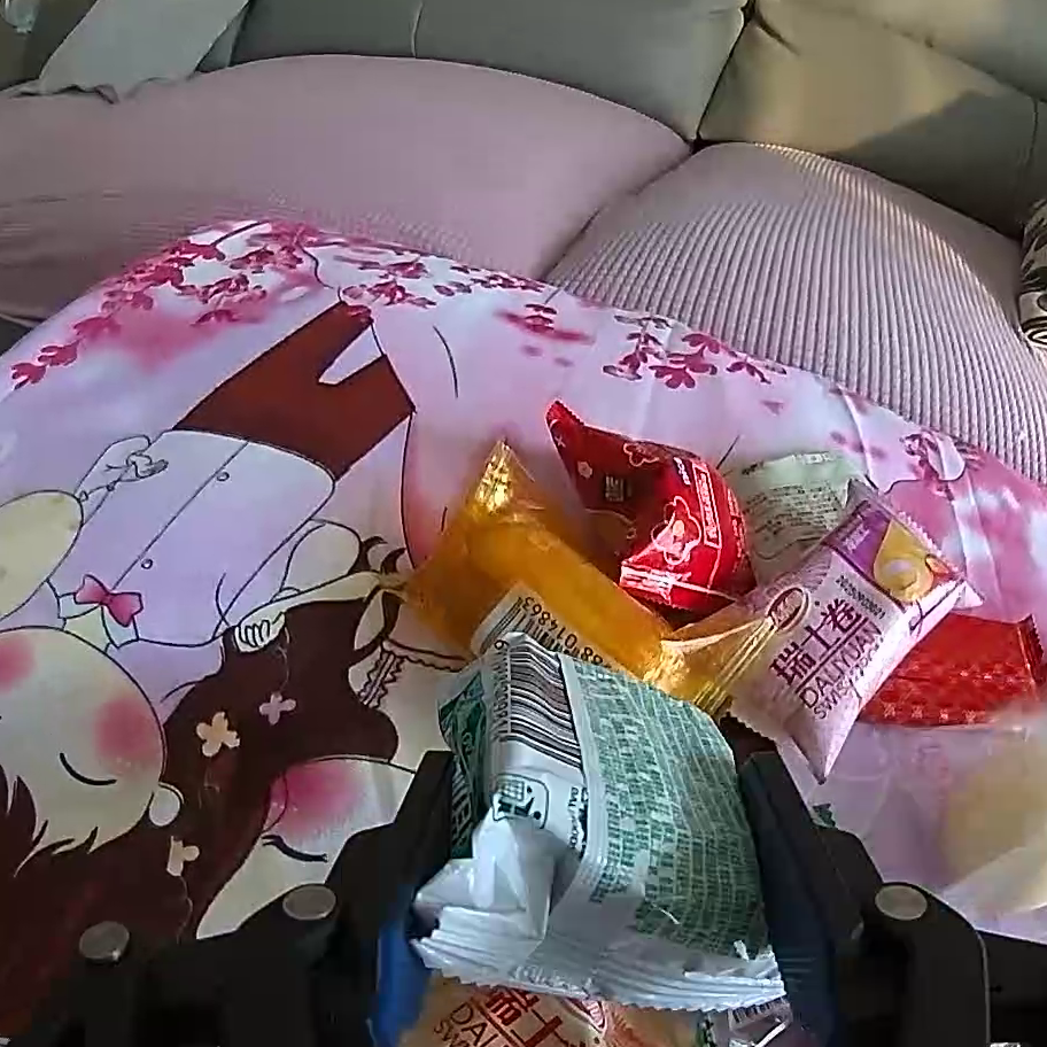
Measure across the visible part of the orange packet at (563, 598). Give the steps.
Physical size ~ 9.4 cm
Opposite edges: (448, 522), (724, 706)
Size in the image = sqrt((724 - 448)**2 + (706 - 522)**2) = 332 px
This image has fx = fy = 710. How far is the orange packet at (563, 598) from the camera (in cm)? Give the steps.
Depth = focal length * physical size / size in the image = 710 * 9.4 / 332 = 20.1 cm
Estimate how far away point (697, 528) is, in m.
0.219
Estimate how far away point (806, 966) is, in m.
0.077
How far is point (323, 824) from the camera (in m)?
0.180
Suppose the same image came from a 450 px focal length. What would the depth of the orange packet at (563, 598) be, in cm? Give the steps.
Depth = focal length * physical size / size in the image = 450 * 9.4 / 332 = 12.7 cm
